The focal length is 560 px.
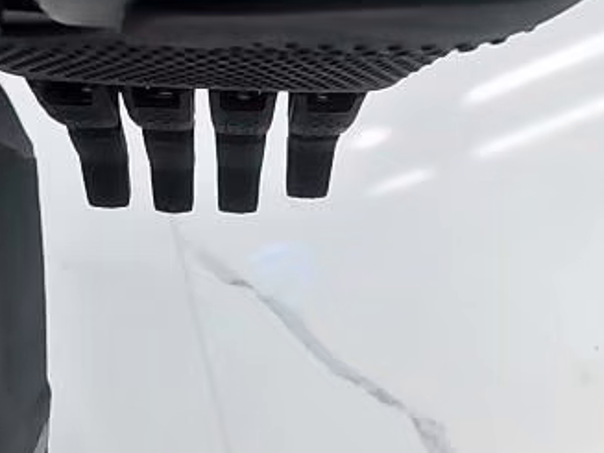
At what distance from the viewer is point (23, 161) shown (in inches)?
2.69

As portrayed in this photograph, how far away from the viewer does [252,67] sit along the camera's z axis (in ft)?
0.255

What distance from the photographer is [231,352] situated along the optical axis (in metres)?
0.478

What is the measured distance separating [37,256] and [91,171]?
6.7 centimetres

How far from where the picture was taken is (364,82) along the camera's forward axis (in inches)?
3.41

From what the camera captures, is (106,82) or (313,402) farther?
(313,402)

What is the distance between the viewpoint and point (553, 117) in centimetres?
42.4

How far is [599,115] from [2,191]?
0.435 meters

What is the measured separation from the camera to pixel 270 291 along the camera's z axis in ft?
1.554

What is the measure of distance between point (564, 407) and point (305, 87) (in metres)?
0.387

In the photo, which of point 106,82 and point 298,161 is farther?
point 298,161

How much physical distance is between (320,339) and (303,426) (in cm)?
6.9

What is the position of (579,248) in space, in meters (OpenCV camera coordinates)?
(0.189, 0.015, 0.411)

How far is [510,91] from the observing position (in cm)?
43.4

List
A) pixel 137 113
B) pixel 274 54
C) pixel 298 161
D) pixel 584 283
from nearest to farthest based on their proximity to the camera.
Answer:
pixel 274 54 → pixel 137 113 → pixel 298 161 → pixel 584 283

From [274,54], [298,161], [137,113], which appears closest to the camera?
[274,54]

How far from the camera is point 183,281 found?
0.498 metres

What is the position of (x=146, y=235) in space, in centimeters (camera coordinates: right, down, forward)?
(-14.7, 0.9, 51.5)

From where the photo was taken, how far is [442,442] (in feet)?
1.394

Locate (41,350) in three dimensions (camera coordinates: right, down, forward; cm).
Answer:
(-3.6, 1.7, 7.4)

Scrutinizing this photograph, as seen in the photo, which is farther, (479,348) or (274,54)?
(479,348)

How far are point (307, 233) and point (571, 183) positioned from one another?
195 mm

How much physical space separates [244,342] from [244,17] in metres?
0.436
